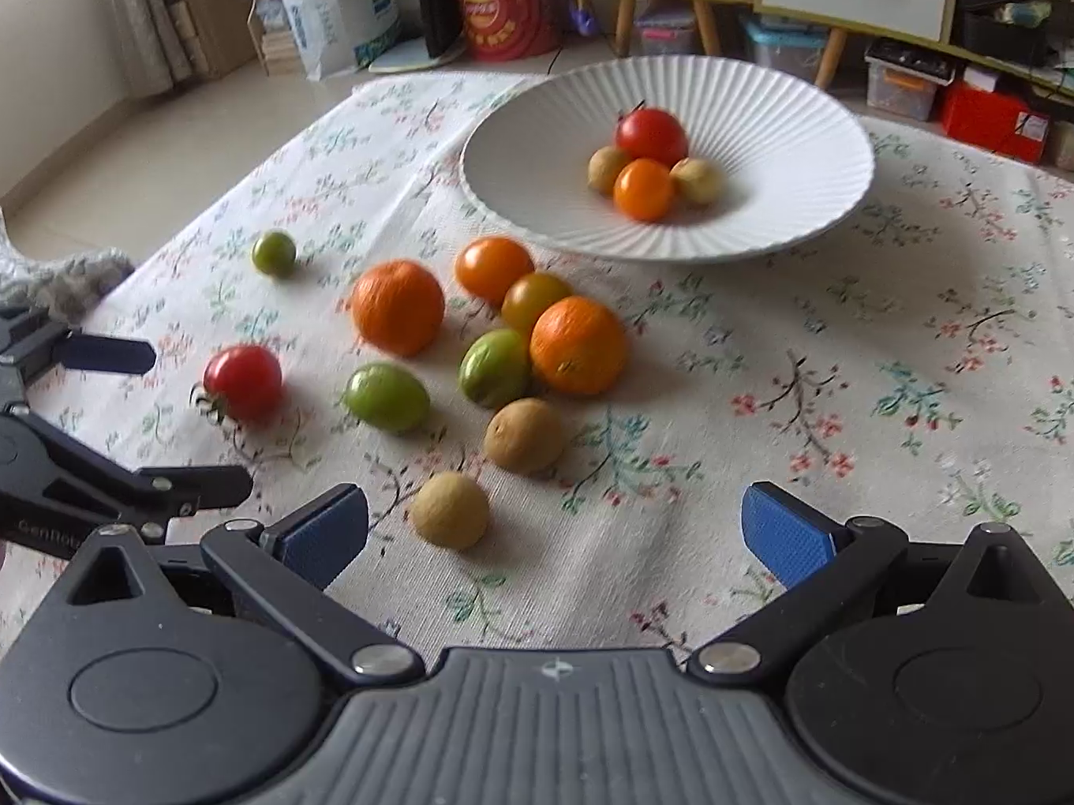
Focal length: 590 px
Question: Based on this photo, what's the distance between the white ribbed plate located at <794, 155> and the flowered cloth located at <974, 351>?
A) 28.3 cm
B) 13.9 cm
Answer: B)

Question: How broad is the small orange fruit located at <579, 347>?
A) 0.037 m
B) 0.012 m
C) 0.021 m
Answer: A)

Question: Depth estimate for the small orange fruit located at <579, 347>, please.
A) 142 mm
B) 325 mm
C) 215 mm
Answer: C)

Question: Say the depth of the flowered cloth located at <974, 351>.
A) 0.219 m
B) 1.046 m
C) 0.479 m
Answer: A)

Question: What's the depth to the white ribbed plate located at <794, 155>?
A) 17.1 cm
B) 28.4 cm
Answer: B)

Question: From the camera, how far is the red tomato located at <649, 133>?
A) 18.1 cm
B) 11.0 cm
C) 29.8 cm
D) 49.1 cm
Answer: C)

